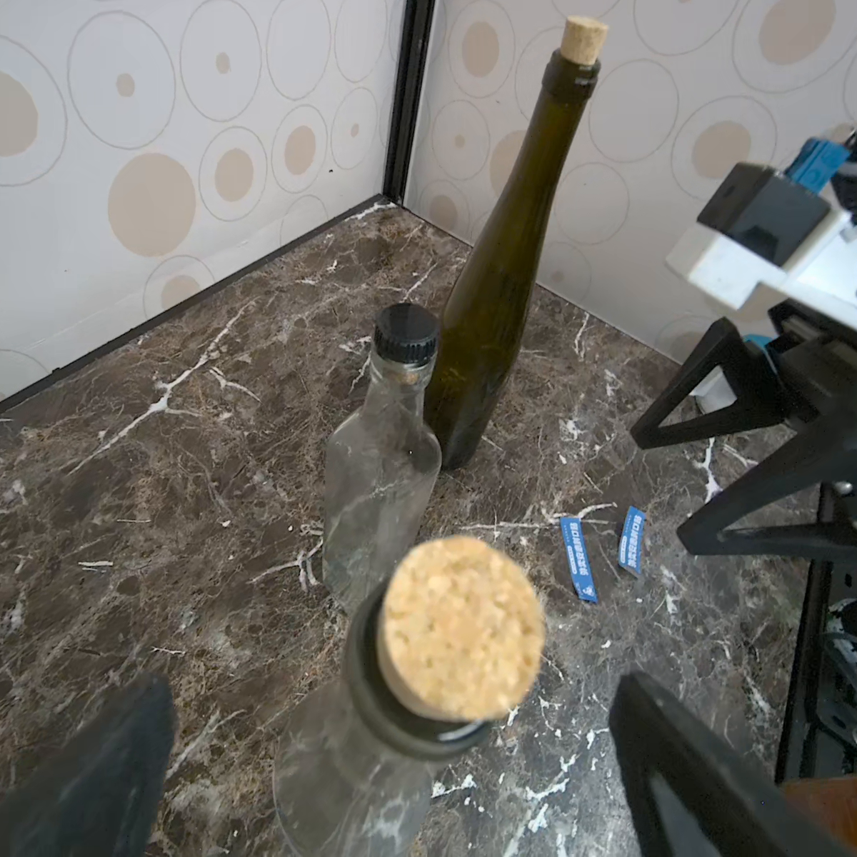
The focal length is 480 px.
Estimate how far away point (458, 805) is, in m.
0.333
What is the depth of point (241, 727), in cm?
34.1
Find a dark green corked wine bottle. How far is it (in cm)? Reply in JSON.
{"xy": [490, 298], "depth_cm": 35.0}
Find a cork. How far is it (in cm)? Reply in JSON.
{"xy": [461, 620], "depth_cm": 6.4}
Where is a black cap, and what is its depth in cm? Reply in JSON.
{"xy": [404, 328], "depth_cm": 20.3}
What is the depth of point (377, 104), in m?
0.722
